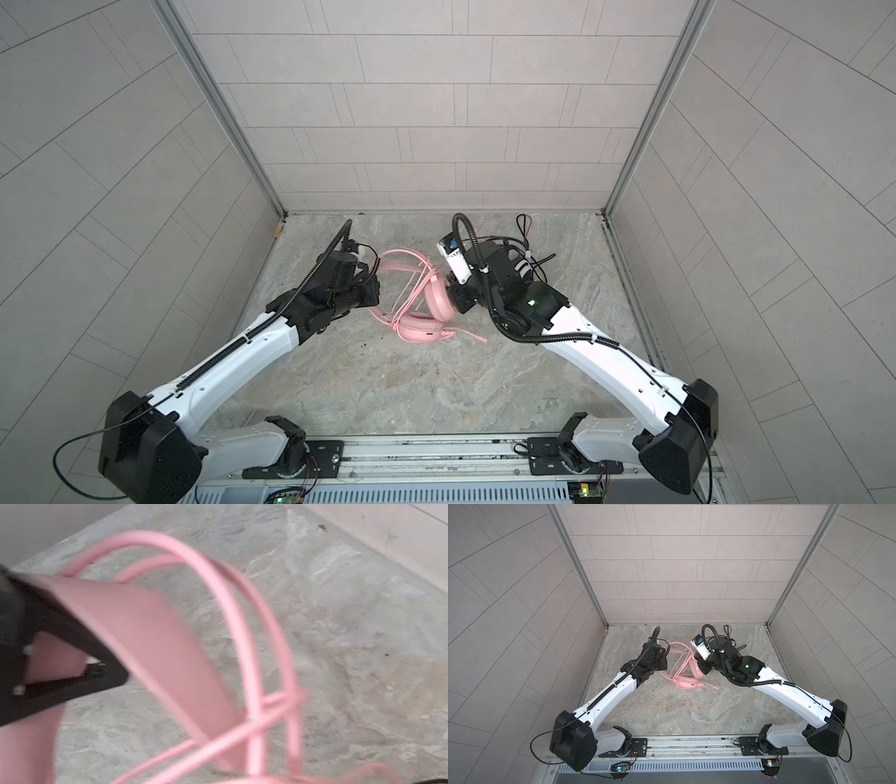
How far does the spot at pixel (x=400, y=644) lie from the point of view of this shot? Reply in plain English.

It's 47.3 cm away.

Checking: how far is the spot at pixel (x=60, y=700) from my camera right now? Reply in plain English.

Roughly 23.3 cm.

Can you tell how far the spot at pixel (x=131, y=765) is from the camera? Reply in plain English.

The depth is 41.4 cm.

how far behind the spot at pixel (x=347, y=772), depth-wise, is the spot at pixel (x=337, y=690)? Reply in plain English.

About 6.6 cm.

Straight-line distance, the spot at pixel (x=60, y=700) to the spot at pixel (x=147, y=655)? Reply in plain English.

I get 9.0 cm.

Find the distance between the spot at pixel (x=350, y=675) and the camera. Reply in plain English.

45.2 cm or so.

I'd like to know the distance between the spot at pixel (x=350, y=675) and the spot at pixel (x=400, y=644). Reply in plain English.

About 8.7 cm.

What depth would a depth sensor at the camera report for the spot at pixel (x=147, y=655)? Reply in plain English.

Looks like 17.0 cm.

